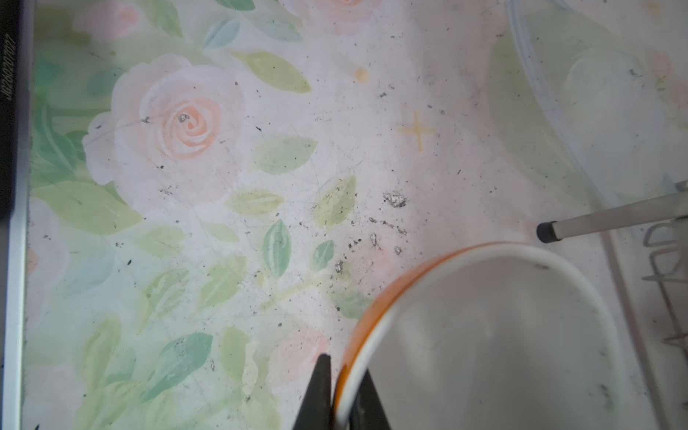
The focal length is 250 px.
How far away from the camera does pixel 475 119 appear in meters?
0.221

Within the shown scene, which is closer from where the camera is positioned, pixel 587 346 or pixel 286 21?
pixel 587 346

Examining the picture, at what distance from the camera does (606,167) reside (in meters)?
0.233

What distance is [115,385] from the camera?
0.142 metres

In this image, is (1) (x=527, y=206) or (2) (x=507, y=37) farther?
(2) (x=507, y=37)

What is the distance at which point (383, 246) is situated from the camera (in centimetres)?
18.5

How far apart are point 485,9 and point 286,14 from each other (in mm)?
188

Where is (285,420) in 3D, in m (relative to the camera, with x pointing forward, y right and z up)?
(0.152, -0.037, -0.123)

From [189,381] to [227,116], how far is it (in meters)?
0.170

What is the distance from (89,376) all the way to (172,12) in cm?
24.5

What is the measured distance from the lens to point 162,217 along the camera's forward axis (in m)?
0.166

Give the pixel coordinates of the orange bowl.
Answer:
[491,337]

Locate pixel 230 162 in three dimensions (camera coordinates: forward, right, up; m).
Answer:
(0.181, -0.082, 0.035)

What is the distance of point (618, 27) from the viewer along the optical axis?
0.893 ft

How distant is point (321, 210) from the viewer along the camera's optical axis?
0.184 metres

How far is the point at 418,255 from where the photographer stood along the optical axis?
188 mm

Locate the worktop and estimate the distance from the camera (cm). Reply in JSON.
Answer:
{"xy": [338, 125], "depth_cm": 20.0}

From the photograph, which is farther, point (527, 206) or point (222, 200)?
point (527, 206)
